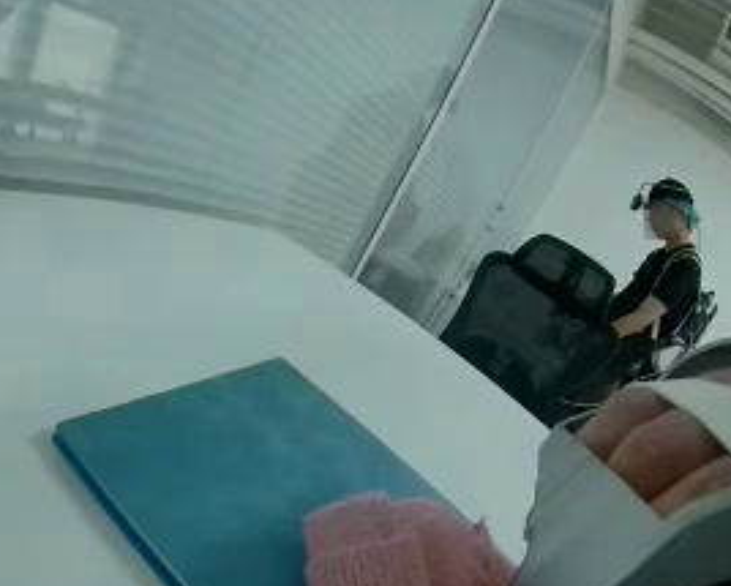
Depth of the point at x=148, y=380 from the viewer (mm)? 184 mm.
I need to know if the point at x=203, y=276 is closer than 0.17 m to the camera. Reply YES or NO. NO.
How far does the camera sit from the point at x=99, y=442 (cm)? 12.0 cm.
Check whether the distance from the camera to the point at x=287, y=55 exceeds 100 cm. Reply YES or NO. NO.
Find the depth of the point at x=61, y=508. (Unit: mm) 94 mm.
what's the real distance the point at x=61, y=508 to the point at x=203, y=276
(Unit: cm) 27.9 cm.
